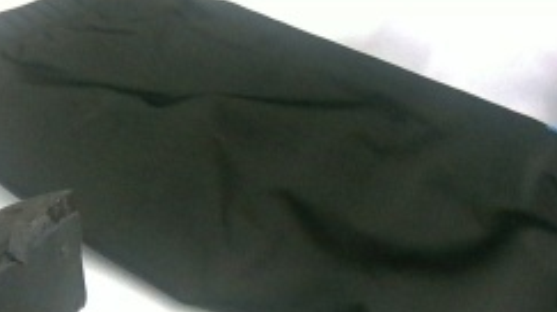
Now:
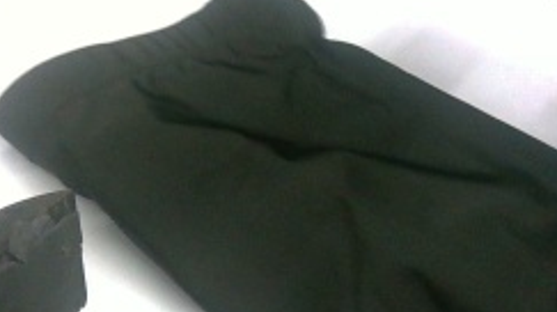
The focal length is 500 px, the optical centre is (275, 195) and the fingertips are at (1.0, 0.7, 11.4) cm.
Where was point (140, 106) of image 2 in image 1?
[9, 73]
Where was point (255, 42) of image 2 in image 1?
[124, 6]
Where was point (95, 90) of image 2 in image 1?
out of view
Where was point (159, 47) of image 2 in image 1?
[26, 19]
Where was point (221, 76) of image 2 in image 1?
[90, 40]
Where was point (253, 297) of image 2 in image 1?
[130, 229]
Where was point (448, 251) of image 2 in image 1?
[312, 170]
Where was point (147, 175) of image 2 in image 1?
[22, 135]
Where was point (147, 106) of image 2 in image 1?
[16, 73]
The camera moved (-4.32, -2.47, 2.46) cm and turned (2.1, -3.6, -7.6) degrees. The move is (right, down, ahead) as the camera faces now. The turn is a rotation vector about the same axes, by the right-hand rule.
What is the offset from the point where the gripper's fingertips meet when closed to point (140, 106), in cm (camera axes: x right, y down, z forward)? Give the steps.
Same point in image 1: (9, 73)
Lens distortion: small
With the camera's turn undone = (9, 73) rotated by (-2.1, 3.6, 7.6) degrees = (67, 65)
Disparity in x = 67 - 140 = -73 px
Pixels from centre = 67 - 275 = -208 px
Depth = (focal length * move right - pixels from centre * move ahead) / disparity = (500 * (-4.32) - (-208) * 2.46) / (-73) = (-2160 - (-511.68)) / (-73) = -1648.32 / (-73) = 22.6 cm
Right of the camera = (x - centre x) * depth / focal length = (140 - 275) * 22.6 / 500 = -6.1 cm
Down from the camera = (y - centre y) * depth / focal length = (106 - 195) * 22.6 / 500 = -4.0 cm
Offset = (right, down, depth) - fingertips = (-6.1, -4.0, 22.6) - (1.0, 0.7, 11.4) = (-7.1, -4.7, 11.2) cm
Is that point where the fingertips would close? no
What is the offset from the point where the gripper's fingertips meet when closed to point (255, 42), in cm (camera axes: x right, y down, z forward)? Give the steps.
Same point in image 1: (124, 6)
Lens distortion: small
With the camera's turn undone = (124, 6) rotated by (-2.1, 3.6, 7.6) degrees = (184, 14)
Disparity in x = 184 - 255 = -71 px
Pixels from centre = 184 - 275 = -91 px
Depth = (focal length * move right - pixels from centre * move ahead) / disparity = (500 * (-4.32) - (-91) * 2.46) / (-71) = (-2160 - (-223.86)) / (-71) = -1936.14 / (-71) = 27.3 cm
Right of the camera = (x - centre x) * depth / focal length = (255 - 275) * 27.3 / 500 = -1.1 cm
Down from the camera = (y - centre y) * depth / focal length = (42 - 195) * 27.3 / 500 = -8.4 cm
Offset = (right, down, depth) - fingertips = (-1.1, -8.4, 27.3) - (1.0, 0.7, 11.4) = (-2.1, -9.1, 15.9) cm
Is that point where the fingertips would close? no
